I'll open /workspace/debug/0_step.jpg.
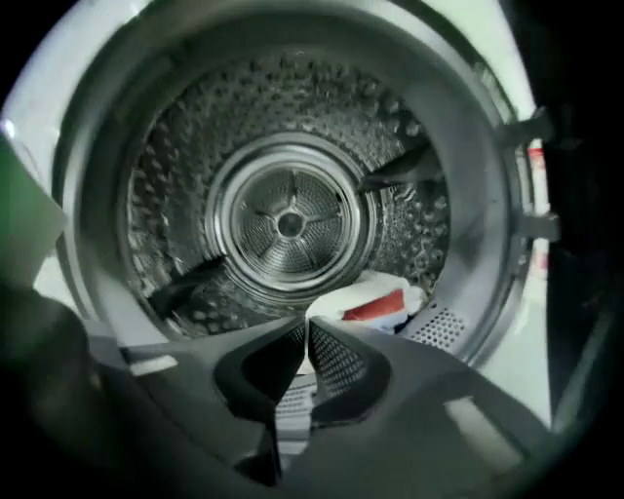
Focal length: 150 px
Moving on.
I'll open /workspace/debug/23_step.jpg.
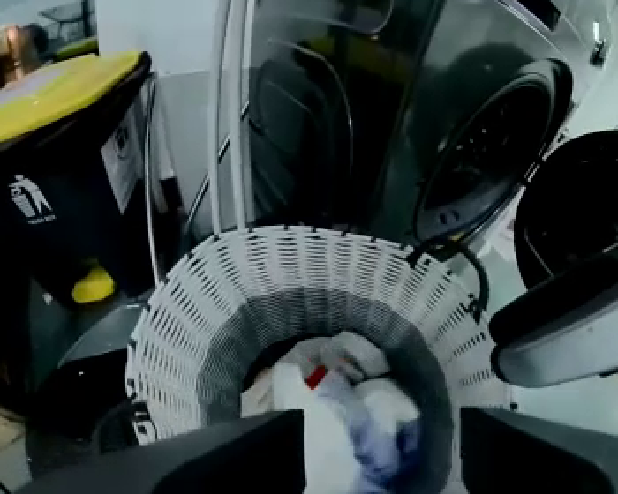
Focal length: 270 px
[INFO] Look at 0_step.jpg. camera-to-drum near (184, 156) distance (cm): 31.4
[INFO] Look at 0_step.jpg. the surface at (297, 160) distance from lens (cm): 41.8
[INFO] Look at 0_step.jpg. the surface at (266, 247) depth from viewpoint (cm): 48.2
